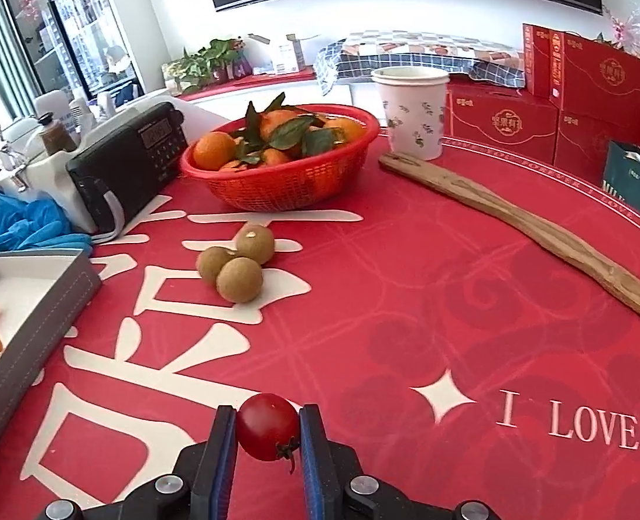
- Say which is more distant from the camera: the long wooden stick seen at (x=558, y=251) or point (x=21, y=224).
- I'd go with point (x=21, y=224).
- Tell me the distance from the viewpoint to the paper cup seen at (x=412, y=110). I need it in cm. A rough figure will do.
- It's about 30 cm away.
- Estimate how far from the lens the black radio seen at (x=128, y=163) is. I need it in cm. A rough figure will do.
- Looks like 31 cm.
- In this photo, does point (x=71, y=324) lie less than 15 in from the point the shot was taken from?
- yes
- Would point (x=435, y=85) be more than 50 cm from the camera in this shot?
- no
